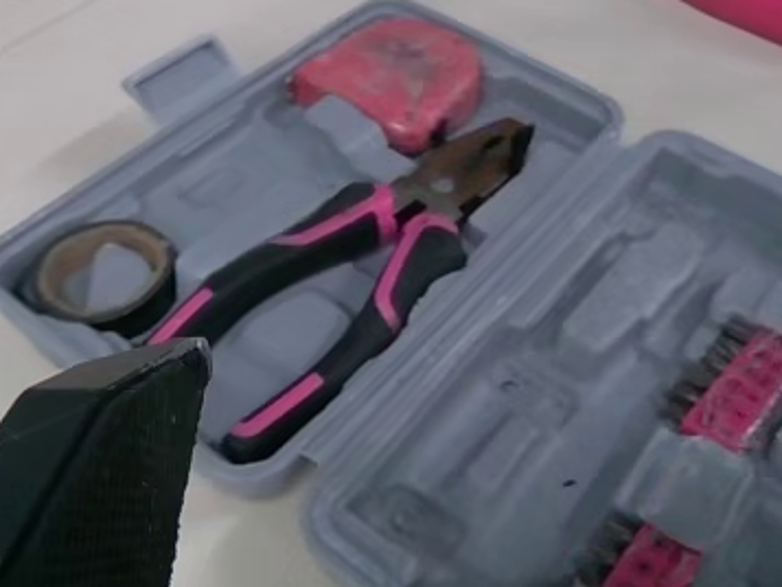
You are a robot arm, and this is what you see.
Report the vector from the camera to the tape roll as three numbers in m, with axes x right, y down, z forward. (-0.110, -0.013, 0.267)
